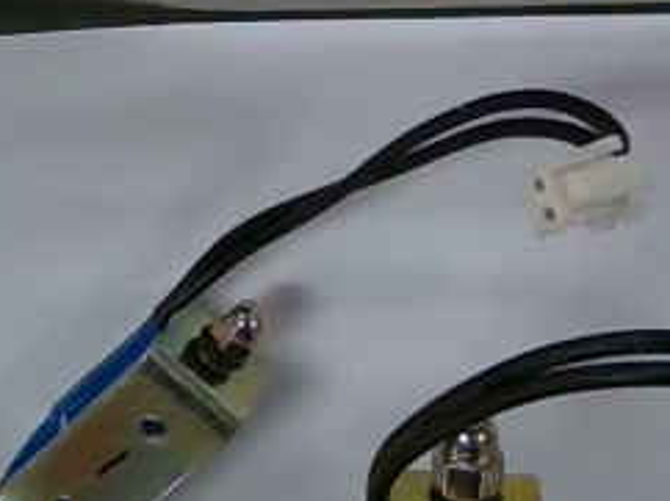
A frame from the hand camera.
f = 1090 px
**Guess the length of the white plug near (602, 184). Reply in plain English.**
Taking its longest dimension, the white plug near (602, 184) measures about 0.014 m.

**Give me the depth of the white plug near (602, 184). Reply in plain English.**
Seen from the camera, the white plug near (602, 184) lies at a depth of 0.125 m.

